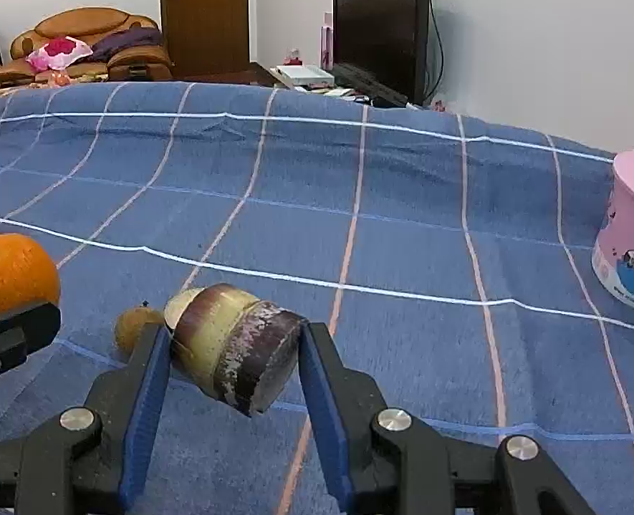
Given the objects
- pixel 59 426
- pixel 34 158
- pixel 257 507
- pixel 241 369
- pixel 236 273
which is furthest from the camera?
pixel 34 158

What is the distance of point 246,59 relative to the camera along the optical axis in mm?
4193

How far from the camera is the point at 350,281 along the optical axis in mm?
271

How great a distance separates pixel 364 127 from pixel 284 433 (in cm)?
27.4

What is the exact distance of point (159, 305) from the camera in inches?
9.37

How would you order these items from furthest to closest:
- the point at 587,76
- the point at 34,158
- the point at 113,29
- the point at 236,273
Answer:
the point at 113,29
the point at 587,76
the point at 34,158
the point at 236,273

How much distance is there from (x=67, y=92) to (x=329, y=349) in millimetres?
482

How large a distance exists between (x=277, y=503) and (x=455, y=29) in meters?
1.65

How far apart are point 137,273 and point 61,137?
26.3 centimetres

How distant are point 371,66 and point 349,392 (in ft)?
6.20

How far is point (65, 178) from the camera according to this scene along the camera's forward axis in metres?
0.36

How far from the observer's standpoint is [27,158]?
39.1 centimetres

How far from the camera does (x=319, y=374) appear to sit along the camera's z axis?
0.323 feet

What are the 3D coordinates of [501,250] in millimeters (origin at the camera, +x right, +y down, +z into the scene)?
(140, -3, 311)

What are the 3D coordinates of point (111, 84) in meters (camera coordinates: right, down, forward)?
(-0.229, -0.197, 0.432)

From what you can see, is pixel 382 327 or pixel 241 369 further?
pixel 382 327

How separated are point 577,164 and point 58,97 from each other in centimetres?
55.2

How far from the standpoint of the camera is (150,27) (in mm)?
3128

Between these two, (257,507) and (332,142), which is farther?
(332,142)

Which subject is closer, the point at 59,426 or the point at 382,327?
the point at 59,426

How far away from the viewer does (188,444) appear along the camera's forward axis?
6.62 inches

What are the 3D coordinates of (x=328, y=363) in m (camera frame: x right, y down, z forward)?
(0.003, 0.025, 0.101)

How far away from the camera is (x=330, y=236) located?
1.024ft
